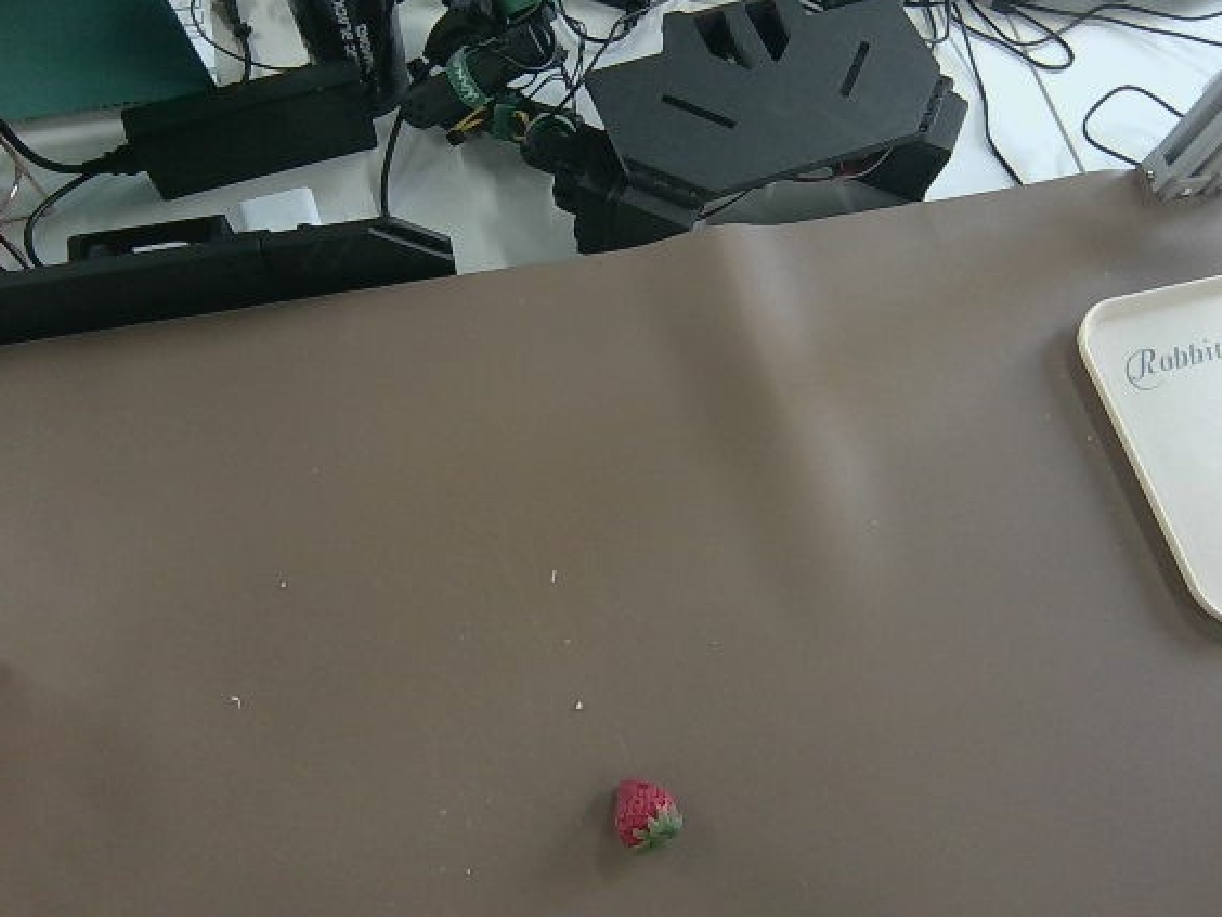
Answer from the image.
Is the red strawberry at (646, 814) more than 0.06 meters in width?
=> No.
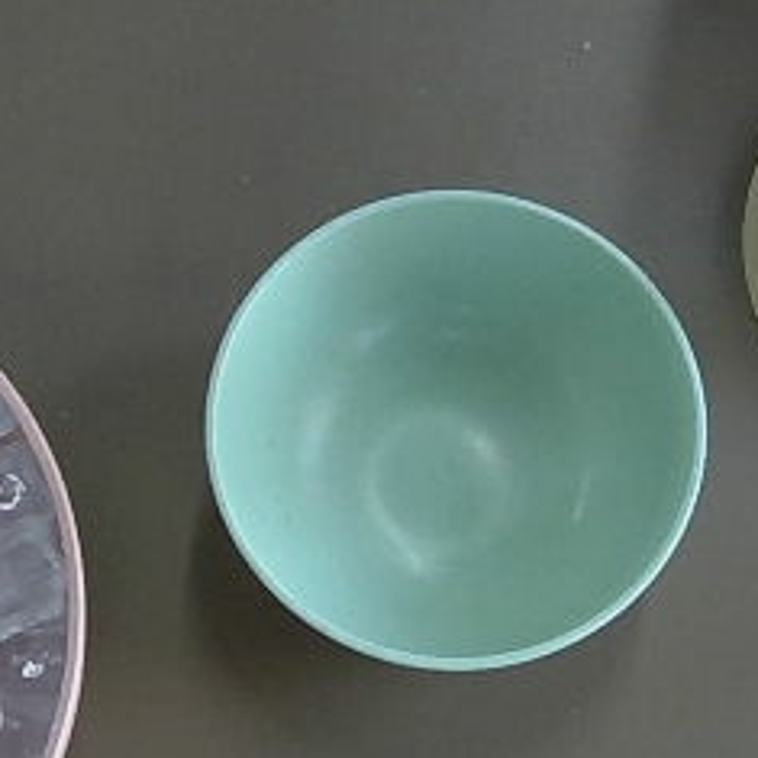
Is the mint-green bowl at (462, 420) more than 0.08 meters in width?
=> Yes.
